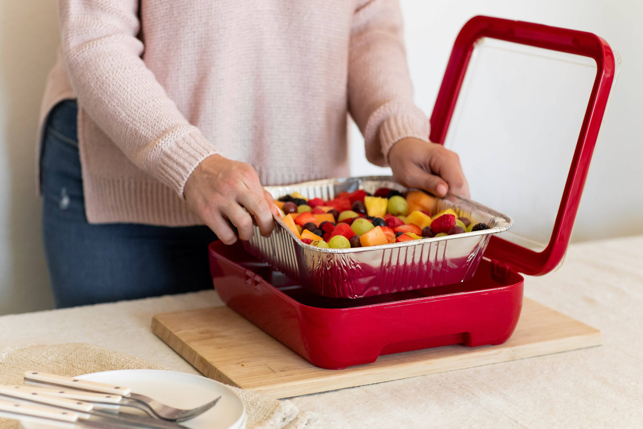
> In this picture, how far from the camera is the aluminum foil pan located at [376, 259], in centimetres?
109.1 cm.
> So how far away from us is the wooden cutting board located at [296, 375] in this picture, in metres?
1.110 m.
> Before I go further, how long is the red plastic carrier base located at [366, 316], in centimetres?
35.7 cm.
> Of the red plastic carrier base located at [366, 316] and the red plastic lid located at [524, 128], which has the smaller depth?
The red plastic carrier base.
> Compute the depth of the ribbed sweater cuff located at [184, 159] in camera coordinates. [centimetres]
123.3 cm.
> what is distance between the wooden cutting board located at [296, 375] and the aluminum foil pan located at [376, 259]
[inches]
6.5 in.
